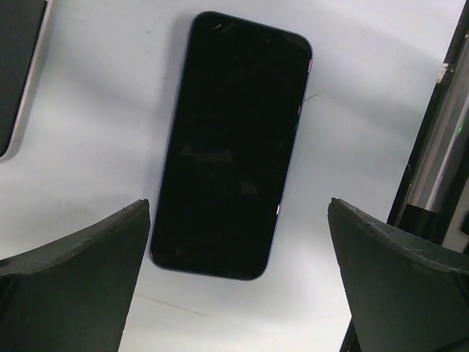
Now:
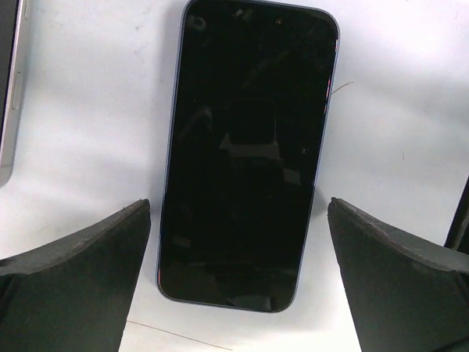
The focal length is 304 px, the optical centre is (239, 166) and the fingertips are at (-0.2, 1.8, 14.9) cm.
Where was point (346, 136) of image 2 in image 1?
[313, 137]
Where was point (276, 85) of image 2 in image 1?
[261, 91]
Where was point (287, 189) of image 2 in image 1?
[264, 177]
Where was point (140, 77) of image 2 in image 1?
[147, 73]
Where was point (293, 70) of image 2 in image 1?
[275, 79]
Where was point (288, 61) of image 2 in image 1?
[271, 72]
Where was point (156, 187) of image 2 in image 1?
[154, 174]
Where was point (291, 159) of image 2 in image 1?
[270, 151]
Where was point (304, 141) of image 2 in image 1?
[281, 137]
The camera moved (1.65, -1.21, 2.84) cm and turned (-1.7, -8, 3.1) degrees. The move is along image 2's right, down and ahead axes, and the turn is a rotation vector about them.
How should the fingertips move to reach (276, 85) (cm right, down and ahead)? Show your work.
Match in image 1: (261, 91)
Lens distortion: small
Without the rotation = (261, 91) rotated by (1.7, 8, -3.1) degrees = (300, 78)
Disparity in x = 300 − 276 = 24 px
Pixels from centre = 300 − 239 = 61 px
Depth = (focal length × move right − pixels from centre × move ahead) ÷ disparity = (304 × 1.65 − 61 × 2.84) ÷ 24 = (501.6 − 173.24) ÷ 24 = 328.36 ÷ 24 = 13.7 cm
Right of the camera = (x − centre x) × depth ÷ focal length = (276 − 239) × 13.7 ÷ 304 = 1.7 cm
Down from the camera = (y − centre y) × depth ÷ focal length = (85 − 166) × 13.7 ÷ 304 = -3.7 cm
Offset = (right, down, depth) − fingertips = (1.7, -3.7, 13.7) − (-0.2, 1.8, 14.9) = (1.9, -5.5, -1.2) cm
Between the fingers? no
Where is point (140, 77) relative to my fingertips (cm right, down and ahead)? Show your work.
Match in image 1: (147, 73)
Lens distortion: small
Without the rotation = (147, 73) rotated by (1.7, 8, -3.1) degrees = (186, 70)
Disparity in x = 186 − 140 = 46 px
Pixels from centre = 186 − 239 = -53 px
Depth = (focal length × move right − pixels from centre × move ahead) ÷ disparity = (304 × 1.65 − (-53) × 2.84) ÷ 46 = (501.6 − (-150.52)) ÷ 46 = 652.12 ÷ 46 = 14.2 cm
Right of the camera = (x − centre x) × depth ÷ focal length = (140 − 239) × 14.2 ÷ 304 = -4.6 cm
Down from the camera = (y − centre y) × depth ÷ focal length = (77 − 166) × 14.2 ÷ 304 = -4.2 cm
Offset = (right, down, depth) − fingertips = (-4.6, -4.2, 14.2) − (-0.2, 1.8, 14.9) = (-4.4, -6.0, -0.7) cm
Between the fingers? no
